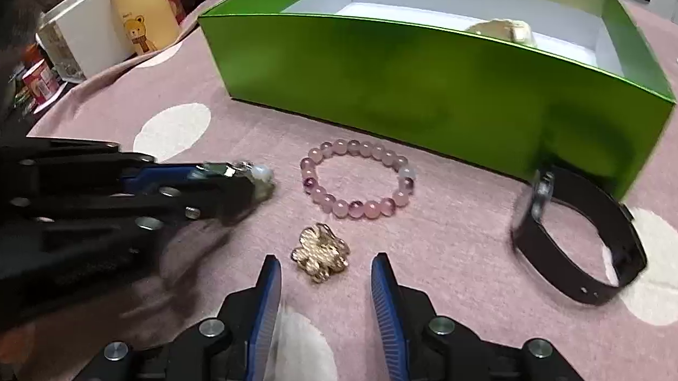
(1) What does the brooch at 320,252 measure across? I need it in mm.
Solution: 24mm
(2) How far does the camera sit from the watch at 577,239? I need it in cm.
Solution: 12.6cm
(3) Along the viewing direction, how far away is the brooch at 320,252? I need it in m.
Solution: 0.138m
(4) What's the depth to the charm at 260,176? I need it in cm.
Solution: 17.0cm
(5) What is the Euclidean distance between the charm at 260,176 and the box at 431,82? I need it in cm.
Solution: 9.7cm
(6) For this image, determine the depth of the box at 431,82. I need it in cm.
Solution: 14.4cm
